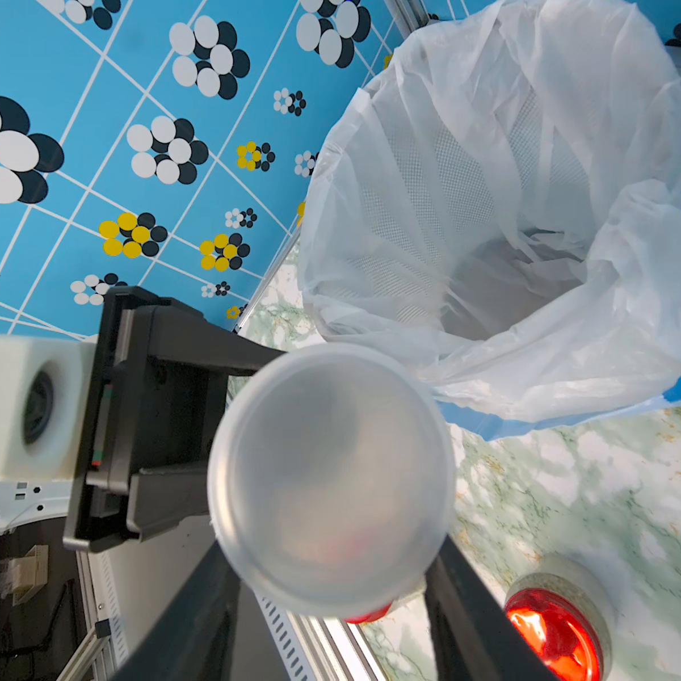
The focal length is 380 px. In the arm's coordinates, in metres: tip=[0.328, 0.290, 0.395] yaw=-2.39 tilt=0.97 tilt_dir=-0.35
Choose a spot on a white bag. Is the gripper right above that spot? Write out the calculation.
White bag: at (499, 239)
Spot straight below the gripper: (324, 549)
Gap right in the image ≈ 0.020 m
Gap up in the image ≈ 0.273 m
Image right, in the arm's axes = (cos(yaw), sin(yaw)) = (cos(-2.39), sin(-2.39)) = (-0.731, -0.683)
Image up, in the arm's axes = (-sin(yaw), cos(yaw)) = (0.683, -0.731)
Move = gap right · image right + gap up · image up = 0.020 · (-0.731, -0.683) + 0.273 · (0.683, -0.731) = (0.172, -0.213) m
Target = tip + move = (0.328, 0.290) + (0.172, -0.213) = (0.500, 0.077) m
Length of the move = √(0.172² + (-0.213)²) = 0.274 m
Lined up (within 0.02 m)? 0.274 ≥ 0.02, so no
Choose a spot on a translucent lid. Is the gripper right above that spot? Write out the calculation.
Translucent lid: at (378, 512)
Spot straight below the gripper: (324, 549)
Gap right in the image ≈ 0.017 m
Gap up in the image ≈ 0.008 m
Image right, in the arm's axes = (cos(yaw), sin(yaw)) = (cos(-2.39), sin(-2.39)) = (-0.731, -0.683)
Image up, in the arm's axes = (-sin(yaw), cos(yaw)) = (0.683, -0.731)
Move = gap right · image right + gap up · image up = 0.017 · (-0.731, -0.683) + 0.008 · (0.683, -0.731) = (-0.007, -0.017) m
Target = tip + move = (0.328, 0.290) + (-0.007, -0.017) = (0.321, 0.273) m
Length of the move = √((-0.007)² + (-0.017)²) = 0.018 m
Lined up (within 0.02 m)? 0.018 < 0.02, so yes
